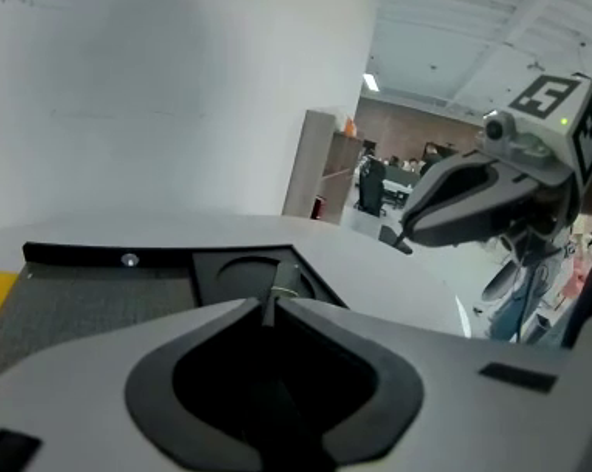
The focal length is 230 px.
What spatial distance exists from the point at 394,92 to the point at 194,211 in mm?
4967

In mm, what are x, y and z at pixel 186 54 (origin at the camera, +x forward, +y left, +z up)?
(331, 208, 342)

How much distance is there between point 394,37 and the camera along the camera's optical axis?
2.378m

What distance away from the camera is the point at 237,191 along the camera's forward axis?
69.4 centimetres

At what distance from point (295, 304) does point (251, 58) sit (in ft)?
2.048

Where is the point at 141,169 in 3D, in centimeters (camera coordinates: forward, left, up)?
(37.5, 29.2, 11.7)

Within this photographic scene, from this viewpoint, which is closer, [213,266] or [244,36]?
[213,266]

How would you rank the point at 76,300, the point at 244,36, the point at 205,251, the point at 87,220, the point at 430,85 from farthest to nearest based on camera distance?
the point at 430,85 > the point at 244,36 > the point at 87,220 > the point at 205,251 > the point at 76,300

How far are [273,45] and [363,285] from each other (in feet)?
2.185

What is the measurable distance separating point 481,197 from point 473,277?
2.742m

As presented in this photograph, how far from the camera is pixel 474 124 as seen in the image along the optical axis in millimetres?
3757

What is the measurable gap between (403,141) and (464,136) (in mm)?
1243

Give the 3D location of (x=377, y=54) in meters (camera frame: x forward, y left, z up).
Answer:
(3.027, -1.426, 2.874)

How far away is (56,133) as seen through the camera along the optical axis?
21.2 centimetres

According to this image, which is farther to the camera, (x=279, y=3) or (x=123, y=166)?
(x=279, y=3)

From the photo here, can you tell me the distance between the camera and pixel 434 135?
4050mm

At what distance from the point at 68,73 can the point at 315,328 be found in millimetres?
415

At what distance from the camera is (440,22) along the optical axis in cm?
173.1

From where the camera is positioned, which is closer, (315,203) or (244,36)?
(244,36)

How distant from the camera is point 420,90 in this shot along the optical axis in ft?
12.355

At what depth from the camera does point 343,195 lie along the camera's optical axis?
152.2 centimetres

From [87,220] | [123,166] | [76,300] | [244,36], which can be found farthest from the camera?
[244,36]

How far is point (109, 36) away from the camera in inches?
7.86
